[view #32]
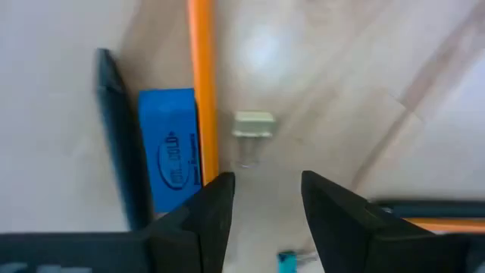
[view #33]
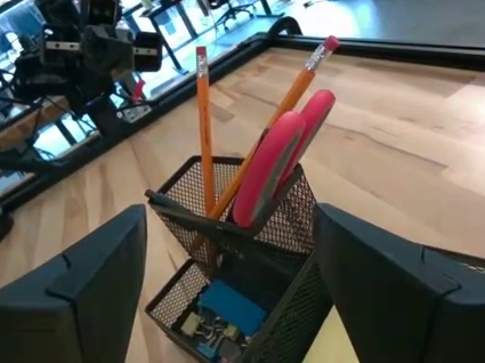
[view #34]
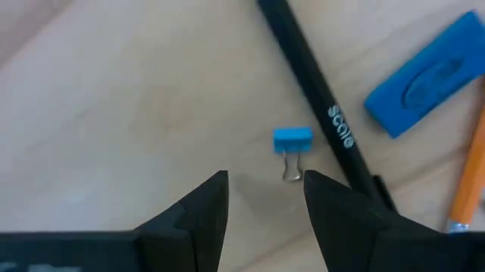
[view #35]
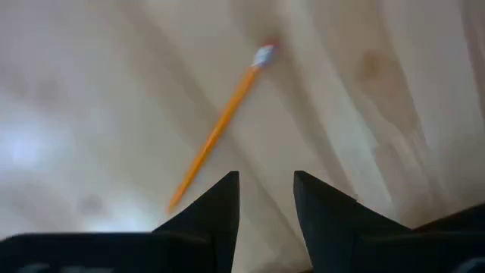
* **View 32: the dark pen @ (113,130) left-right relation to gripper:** left
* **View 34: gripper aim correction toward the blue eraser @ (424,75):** right: 2 in and up: 2 in
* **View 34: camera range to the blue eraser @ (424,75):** 4 in
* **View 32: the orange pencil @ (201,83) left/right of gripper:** left
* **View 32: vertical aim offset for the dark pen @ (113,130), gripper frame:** up: 1 in
